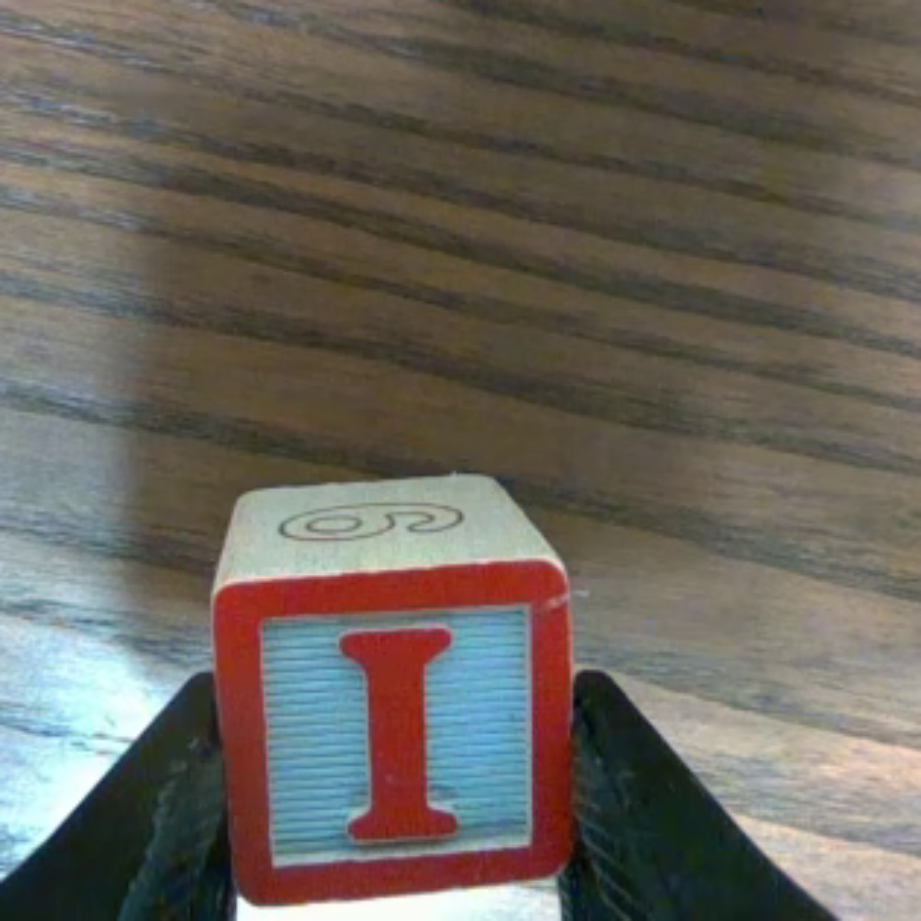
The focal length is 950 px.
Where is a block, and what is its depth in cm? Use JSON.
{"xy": [390, 594], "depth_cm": 7.7}
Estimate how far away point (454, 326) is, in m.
0.105
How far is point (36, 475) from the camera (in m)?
0.104
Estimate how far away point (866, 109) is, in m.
0.105
